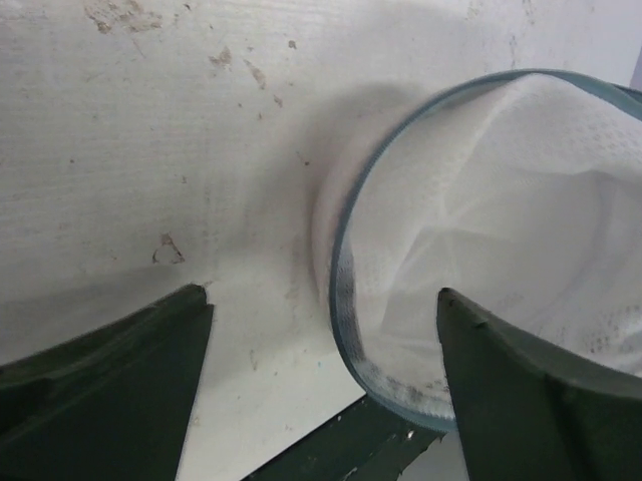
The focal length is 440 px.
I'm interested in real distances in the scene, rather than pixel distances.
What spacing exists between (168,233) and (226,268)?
0.106ft

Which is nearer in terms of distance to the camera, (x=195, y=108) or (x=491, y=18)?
(x=195, y=108)

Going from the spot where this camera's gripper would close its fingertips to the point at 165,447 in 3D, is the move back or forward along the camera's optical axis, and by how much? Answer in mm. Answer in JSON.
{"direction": "back", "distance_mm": 38}

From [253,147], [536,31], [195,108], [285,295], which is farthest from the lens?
[536,31]

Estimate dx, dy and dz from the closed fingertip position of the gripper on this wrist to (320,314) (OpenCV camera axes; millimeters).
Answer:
(0, 22, 93)

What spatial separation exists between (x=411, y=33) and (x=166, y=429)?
0.208m

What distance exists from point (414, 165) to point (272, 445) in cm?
18.6

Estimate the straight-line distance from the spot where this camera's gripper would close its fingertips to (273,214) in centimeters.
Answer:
5.8

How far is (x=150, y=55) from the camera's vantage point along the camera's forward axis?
138 millimetres

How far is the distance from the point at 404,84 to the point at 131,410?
20.0cm

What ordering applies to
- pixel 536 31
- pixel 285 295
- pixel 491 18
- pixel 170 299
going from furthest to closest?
pixel 536 31
pixel 491 18
pixel 285 295
pixel 170 299

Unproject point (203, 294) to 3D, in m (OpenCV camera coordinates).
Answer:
(-0.038, 0.017, 0.142)

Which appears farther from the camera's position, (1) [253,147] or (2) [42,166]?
(1) [253,147]

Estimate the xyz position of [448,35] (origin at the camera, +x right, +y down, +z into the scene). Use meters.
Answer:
(0.072, -0.116, 0.243)

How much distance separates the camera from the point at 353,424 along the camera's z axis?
309 millimetres

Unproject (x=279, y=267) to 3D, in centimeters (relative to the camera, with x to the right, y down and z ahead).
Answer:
(-2.0, 1.3, 20.8)

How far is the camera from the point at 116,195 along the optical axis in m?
0.145

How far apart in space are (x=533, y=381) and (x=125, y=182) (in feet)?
0.432

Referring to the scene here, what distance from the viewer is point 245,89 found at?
0.165 meters

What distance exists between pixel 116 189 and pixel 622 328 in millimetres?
200

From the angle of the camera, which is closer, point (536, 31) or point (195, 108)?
point (195, 108)

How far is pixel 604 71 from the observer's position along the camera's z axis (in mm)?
459

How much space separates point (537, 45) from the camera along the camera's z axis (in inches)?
12.80

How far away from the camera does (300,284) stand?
0.222 metres

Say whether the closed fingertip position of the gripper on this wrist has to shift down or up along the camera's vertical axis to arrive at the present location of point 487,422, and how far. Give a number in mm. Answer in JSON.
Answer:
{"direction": "down", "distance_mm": 23}

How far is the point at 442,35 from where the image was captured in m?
0.239

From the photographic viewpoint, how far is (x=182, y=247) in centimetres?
16.8
